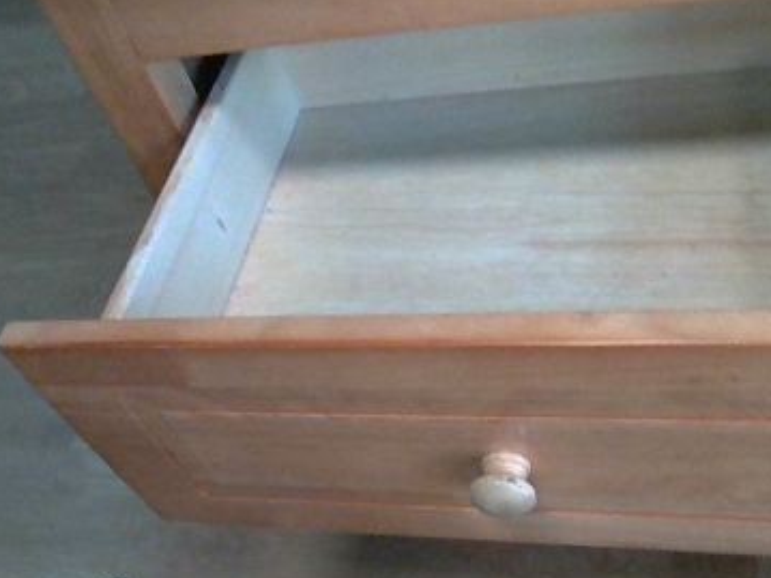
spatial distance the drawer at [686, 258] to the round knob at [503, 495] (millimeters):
176
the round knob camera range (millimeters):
321
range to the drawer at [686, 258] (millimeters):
418
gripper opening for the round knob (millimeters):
22
